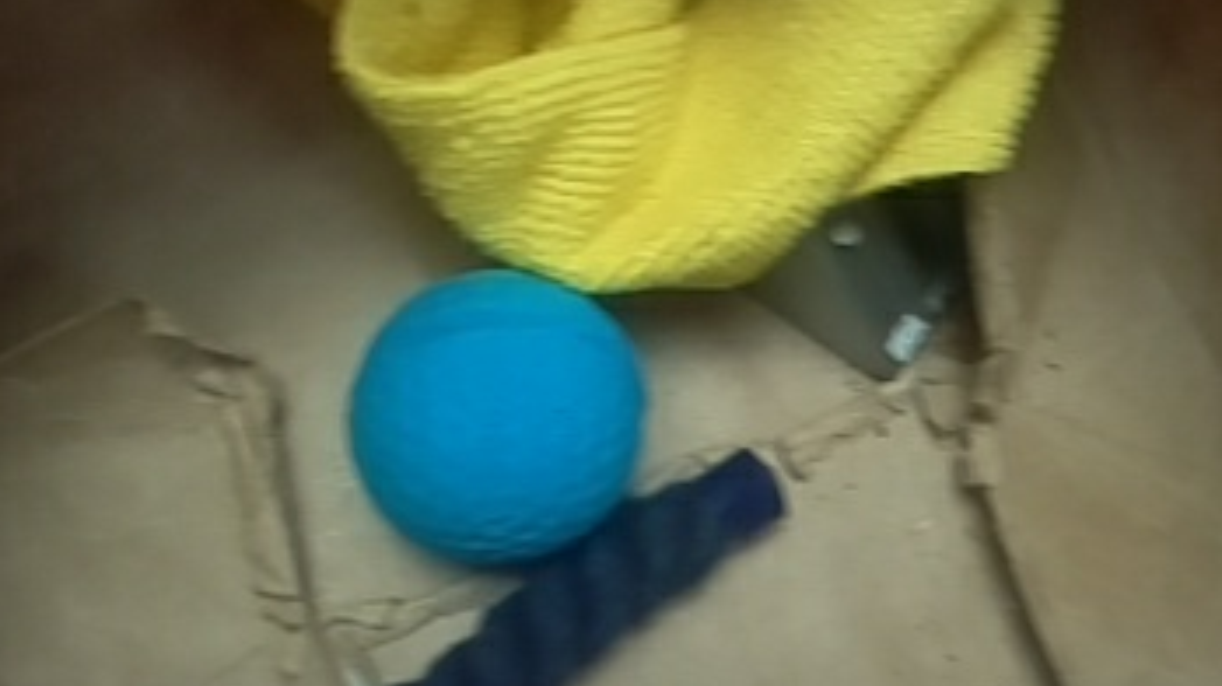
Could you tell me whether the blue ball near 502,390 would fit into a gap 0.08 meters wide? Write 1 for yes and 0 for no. 1
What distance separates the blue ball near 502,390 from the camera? 0.157 meters or so.
